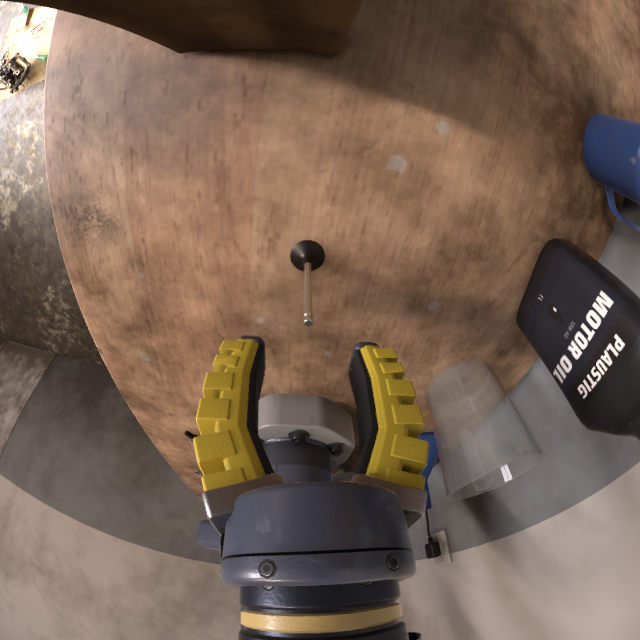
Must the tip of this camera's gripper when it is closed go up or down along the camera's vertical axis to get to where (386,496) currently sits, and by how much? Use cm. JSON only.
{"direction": "down", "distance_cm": 1.7}

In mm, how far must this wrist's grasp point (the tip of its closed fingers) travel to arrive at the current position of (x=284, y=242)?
124

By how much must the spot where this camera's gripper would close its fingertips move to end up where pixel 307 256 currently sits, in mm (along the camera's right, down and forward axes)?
(-5, -74, 86)

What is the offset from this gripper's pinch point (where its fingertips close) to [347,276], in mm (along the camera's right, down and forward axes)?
(28, -62, 109)

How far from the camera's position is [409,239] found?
0.684ft

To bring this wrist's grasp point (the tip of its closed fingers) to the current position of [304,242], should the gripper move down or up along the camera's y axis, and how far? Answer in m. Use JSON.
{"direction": "up", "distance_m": 0.085}

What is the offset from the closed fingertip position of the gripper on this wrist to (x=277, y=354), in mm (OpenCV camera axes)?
(-39, 11, 163)

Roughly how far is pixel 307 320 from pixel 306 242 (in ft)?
0.27

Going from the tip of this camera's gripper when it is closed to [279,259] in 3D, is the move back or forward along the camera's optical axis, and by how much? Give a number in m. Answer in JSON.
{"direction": "forward", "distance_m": 0.096}

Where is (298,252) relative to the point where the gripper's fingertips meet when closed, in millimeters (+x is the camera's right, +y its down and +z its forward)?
(-12, -78, 89)

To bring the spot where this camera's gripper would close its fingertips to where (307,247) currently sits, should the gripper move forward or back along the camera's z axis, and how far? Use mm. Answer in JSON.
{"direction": "forward", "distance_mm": 87}

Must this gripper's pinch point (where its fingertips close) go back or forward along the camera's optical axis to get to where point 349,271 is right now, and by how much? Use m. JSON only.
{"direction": "forward", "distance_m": 0.106}

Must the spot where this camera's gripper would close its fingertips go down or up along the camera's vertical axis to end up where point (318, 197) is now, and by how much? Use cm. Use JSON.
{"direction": "up", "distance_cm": 11.4}

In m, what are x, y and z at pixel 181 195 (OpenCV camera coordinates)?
(-0.105, -0.094, 0.176)

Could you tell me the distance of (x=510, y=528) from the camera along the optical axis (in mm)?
280

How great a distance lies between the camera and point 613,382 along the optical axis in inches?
4.77

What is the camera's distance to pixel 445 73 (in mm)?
123

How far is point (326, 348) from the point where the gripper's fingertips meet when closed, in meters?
0.16
